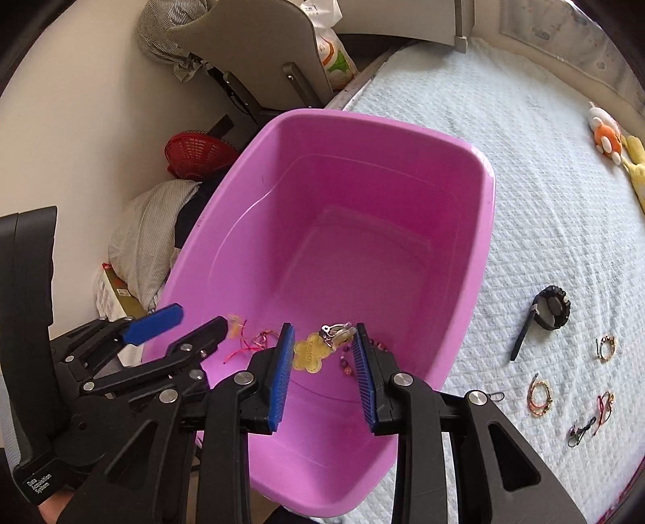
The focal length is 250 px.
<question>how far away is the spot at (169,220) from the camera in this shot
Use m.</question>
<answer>0.679 metres</answer>
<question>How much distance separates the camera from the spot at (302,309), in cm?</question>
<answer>36.9 centimetres</answer>
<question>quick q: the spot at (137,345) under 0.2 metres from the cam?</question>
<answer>yes</answer>
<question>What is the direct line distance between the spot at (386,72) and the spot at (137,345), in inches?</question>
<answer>29.0 inches</answer>
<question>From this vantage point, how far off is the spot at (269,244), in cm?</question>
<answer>33.3 centimetres</answer>
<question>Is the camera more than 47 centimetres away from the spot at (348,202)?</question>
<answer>no</answer>
